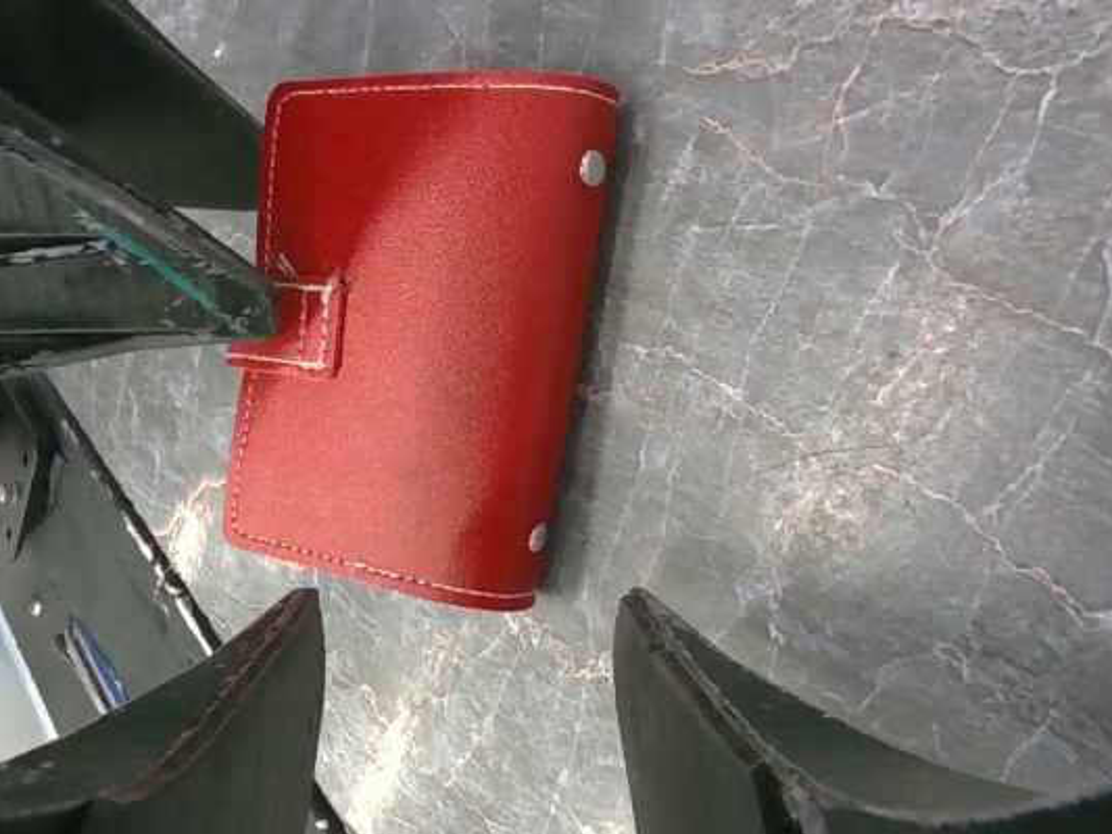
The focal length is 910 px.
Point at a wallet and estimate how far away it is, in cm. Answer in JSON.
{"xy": [424, 334], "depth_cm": 18.2}
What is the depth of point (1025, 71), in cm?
13.0
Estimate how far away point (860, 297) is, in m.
0.15
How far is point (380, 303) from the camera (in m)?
0.19
